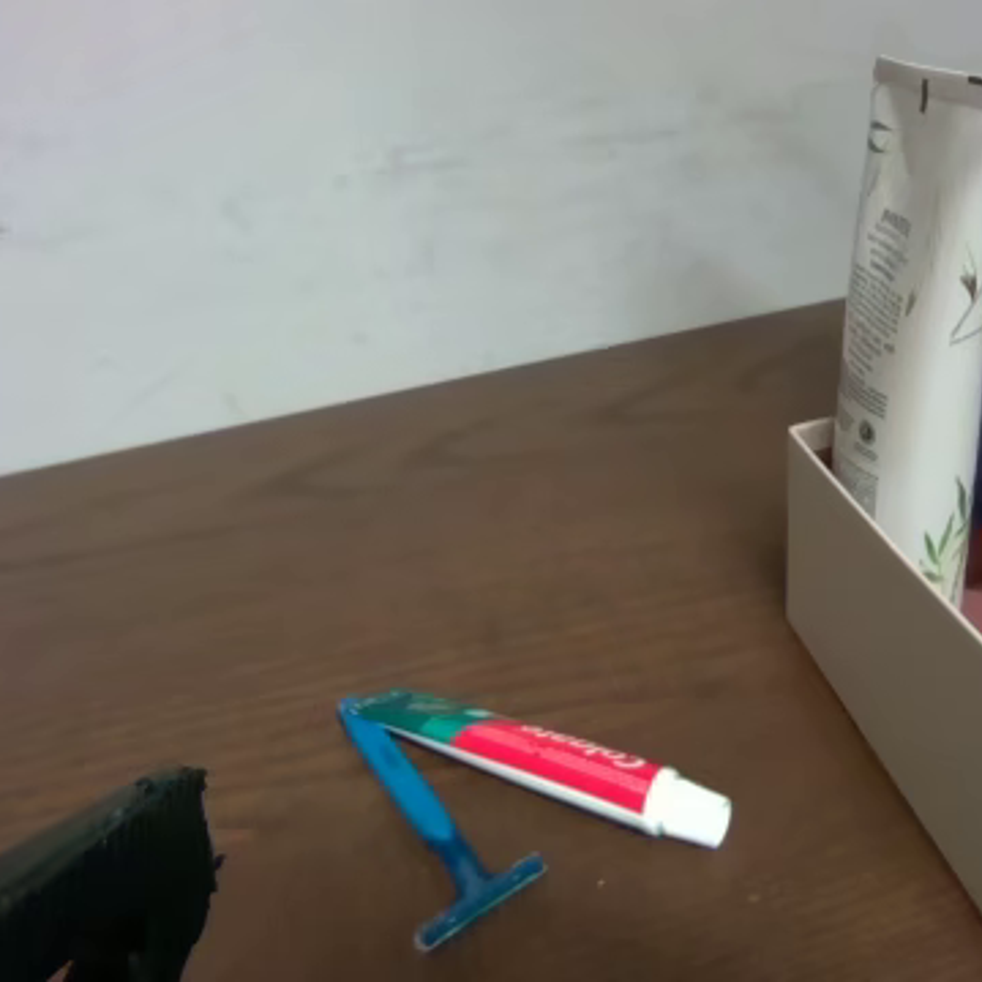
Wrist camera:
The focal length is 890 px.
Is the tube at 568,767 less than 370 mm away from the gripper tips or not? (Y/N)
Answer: Y
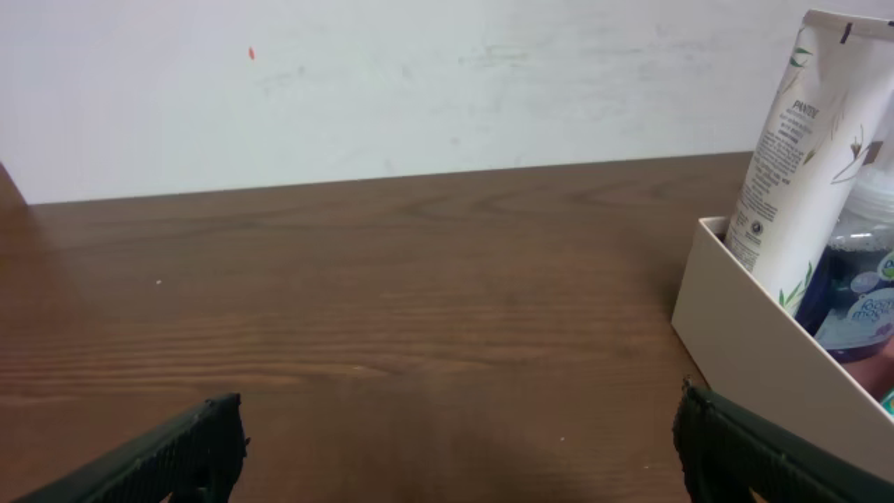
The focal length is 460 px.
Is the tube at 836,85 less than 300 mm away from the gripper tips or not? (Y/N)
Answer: Y
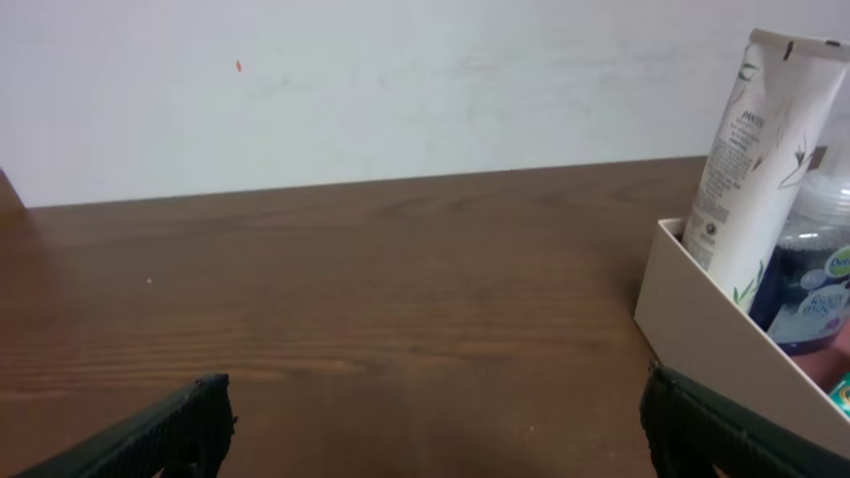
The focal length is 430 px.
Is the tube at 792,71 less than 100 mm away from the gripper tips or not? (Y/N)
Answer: N
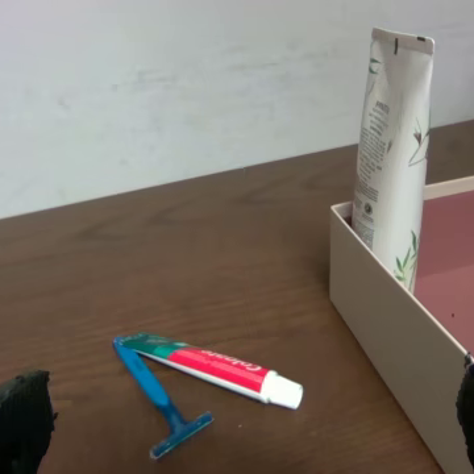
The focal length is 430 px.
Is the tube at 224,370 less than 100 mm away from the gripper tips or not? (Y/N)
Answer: N
